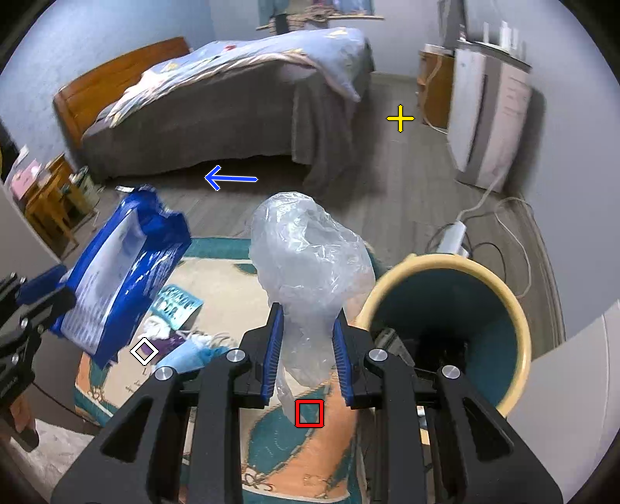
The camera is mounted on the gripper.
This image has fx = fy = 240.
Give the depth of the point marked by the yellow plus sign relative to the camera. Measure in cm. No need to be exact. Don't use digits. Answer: one hundred thirty centimetres
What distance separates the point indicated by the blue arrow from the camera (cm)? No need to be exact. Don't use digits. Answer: one hundred three centimetres
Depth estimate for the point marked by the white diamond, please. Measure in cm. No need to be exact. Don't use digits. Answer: twenty-eight centimetres
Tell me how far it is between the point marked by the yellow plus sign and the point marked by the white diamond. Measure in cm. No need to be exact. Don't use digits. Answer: one hundred sixty-nine centimetres
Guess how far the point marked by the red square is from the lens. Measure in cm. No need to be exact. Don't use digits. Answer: twenty-three centimetres
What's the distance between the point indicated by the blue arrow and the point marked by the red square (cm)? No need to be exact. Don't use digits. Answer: one hundred nine centimetres
